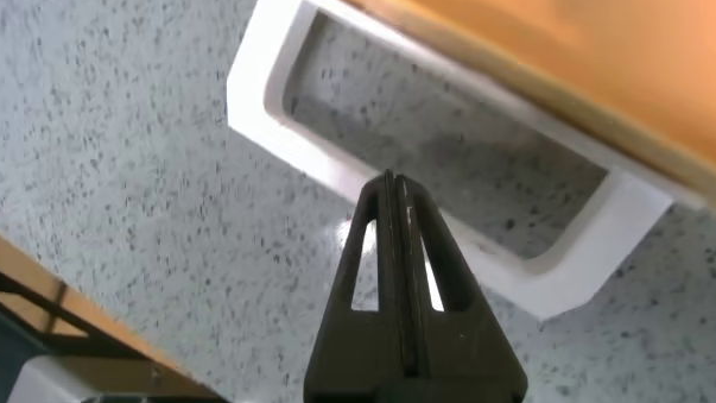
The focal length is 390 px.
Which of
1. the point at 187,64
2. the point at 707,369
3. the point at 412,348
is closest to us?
the point at 412,348

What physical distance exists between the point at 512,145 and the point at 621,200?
4.7 cm

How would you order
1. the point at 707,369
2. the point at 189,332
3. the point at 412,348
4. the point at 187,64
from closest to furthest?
the point at 412,348 < the point at 707,369 < the point at 187,64 < the point at 189,332

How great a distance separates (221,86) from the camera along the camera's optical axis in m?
0.182

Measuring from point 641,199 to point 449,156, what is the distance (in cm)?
6.8

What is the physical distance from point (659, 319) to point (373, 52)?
155 millimetres

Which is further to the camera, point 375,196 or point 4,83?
point 4,83

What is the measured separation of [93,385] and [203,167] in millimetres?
201

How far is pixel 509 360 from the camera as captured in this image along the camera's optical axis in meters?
0.071

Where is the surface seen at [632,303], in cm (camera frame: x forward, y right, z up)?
(14.9, 10.8, -4.0)

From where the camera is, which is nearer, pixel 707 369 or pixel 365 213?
pixel 365 213

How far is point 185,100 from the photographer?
0.615ft

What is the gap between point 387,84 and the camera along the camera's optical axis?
0.162 m

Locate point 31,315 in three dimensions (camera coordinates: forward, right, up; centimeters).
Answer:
(29.5, -25.1, -8.8)

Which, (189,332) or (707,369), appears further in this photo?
(189,332)

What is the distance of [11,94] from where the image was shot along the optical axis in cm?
21.6

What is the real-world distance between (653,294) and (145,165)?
0.776 ft

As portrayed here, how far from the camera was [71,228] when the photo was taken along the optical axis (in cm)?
21.8

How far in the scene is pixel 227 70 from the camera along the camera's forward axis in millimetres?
180

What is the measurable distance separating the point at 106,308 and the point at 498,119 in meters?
0.231

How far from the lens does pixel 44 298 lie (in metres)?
0.314

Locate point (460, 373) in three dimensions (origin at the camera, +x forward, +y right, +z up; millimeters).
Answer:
(68, 18, -31)

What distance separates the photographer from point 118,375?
0.940ft
